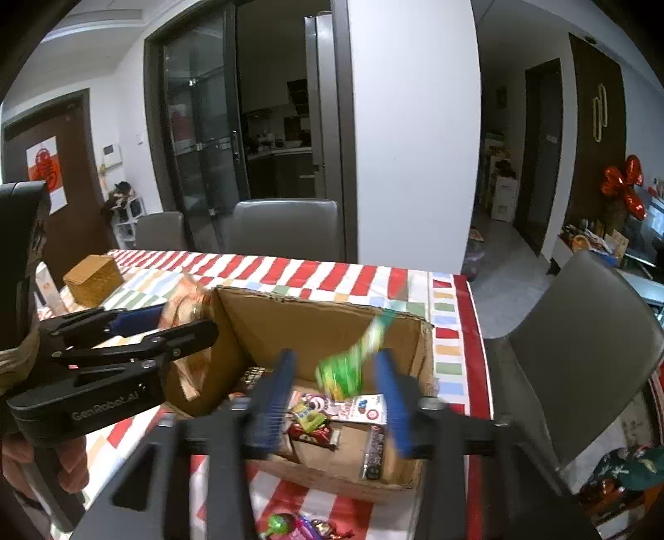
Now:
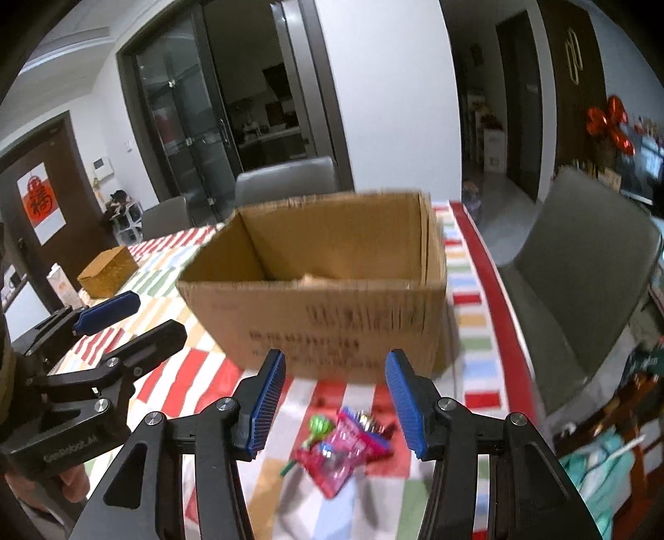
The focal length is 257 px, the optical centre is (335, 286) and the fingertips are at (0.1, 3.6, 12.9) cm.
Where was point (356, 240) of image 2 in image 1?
[343, 346]
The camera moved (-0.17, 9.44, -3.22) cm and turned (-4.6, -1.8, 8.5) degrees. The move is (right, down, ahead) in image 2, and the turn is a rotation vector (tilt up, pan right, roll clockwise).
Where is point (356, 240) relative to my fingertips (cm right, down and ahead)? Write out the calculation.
Match in image 1: (343, 346)
Lens distortion: small
With the camera's turn undone = (343, 346) rotated by (4.6, 1.8, -8.5) degrees = (358, 322)
Parallax in y = 322 - 240 = 82 px
Pixels from centre = 322 - 286 = 36 px
Depth = (focal length × move down - pixels from centre × move ahead) / parallax = (257 × 9.44 - 36 × (-3.22)) / 82 = (2426.08 - (-115.92)) / 82 = 2542 / 82 = 31.0 cm
Right of the camera = (x - centre x) × depth / focal length = (356 - 335) × 31.0 / 257 = 2.5 cm
Down from the camera = (y - centre y) × depth / focal length = (240 - 286) × 31.0 / 257 = -5.5 cm
From the fingertips = (right, down, depth) - fingertips = (2.5, -5.5, 31.0) - (0.1, 3.6, 12.9) = (2.4, -9.1, 18.1) cm
Between the fingers? no
